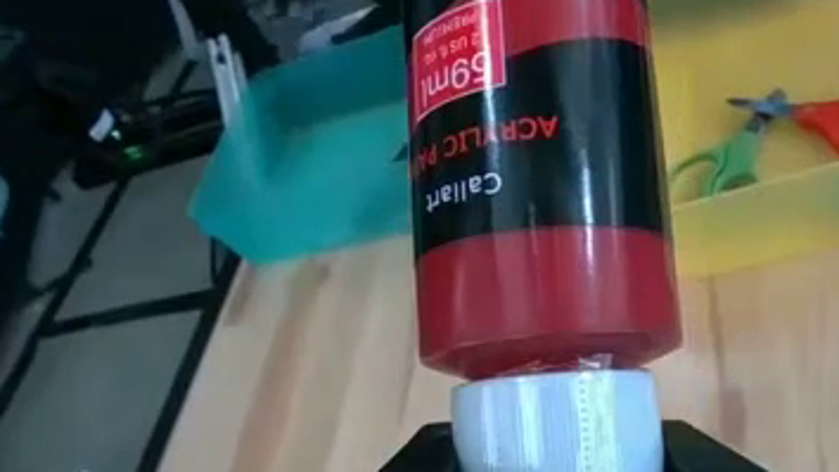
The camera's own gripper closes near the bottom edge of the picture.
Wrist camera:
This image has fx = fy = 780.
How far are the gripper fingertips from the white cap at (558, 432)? 2.6 centimeters
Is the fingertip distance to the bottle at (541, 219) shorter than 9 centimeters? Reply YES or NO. YES
